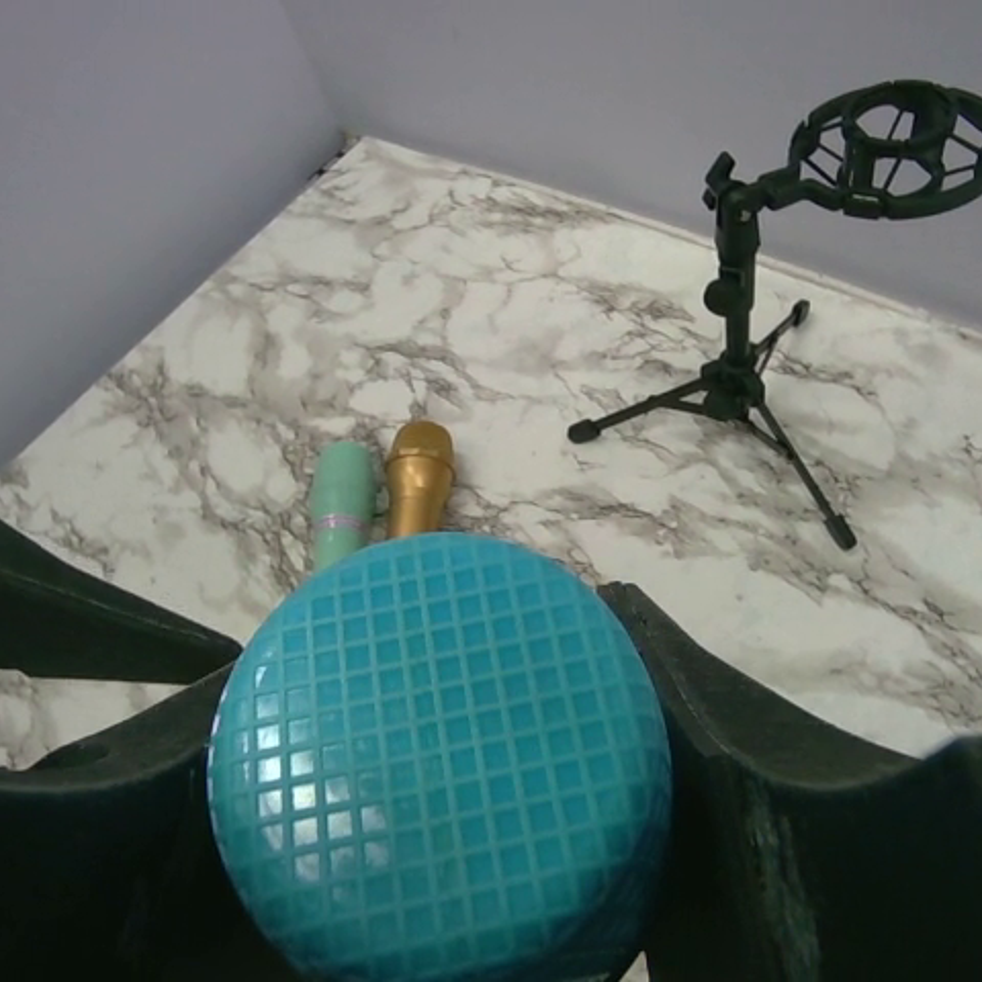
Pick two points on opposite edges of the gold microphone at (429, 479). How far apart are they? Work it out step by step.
True size ≈ 4.4 cm
Endpoints: (387, 479), (453, 479)
Size in pixels = 453 - 387 = 66 px
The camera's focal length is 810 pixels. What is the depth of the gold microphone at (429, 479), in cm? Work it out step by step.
Distance from the camera = focal length · true size / size in pixels = 810 · 4.4 / 66 = 54.0 cm
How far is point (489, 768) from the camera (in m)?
0.08
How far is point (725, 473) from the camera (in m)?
0.53
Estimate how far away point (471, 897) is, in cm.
7.3
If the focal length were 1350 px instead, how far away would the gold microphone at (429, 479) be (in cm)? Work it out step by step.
Distance from the camera = focal length · true size / size in pixels = 1350 · 4.4 / 66 = 90.0 cm
